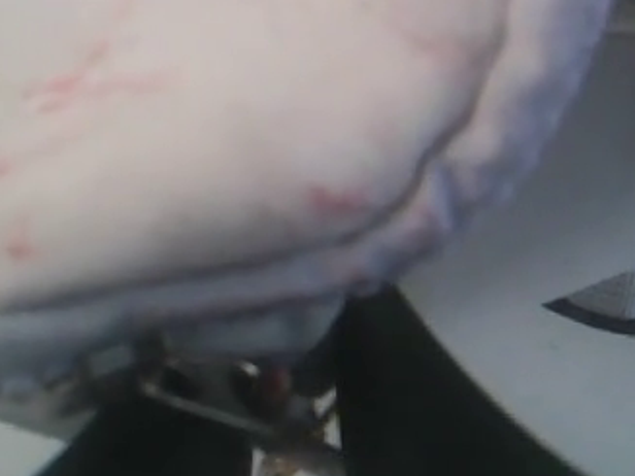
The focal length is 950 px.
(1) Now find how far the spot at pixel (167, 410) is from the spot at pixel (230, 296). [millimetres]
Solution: 16 mm
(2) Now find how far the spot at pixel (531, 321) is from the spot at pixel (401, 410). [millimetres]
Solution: 124 mm
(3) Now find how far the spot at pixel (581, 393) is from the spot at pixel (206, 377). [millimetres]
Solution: 136 mm
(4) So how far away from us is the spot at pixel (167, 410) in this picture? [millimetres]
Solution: 87 mm
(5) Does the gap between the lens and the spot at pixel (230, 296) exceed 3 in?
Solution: Yes
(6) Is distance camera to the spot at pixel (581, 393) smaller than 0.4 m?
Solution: Yes
